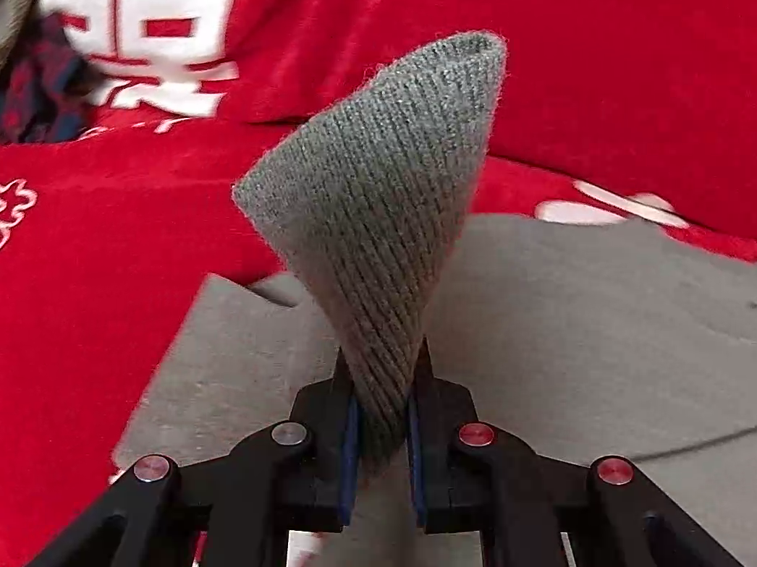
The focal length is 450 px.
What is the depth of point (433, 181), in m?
0.09
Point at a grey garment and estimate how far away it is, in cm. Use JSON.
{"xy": [362, 199], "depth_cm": 8.4}
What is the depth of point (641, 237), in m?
0.29
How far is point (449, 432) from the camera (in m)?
0.08
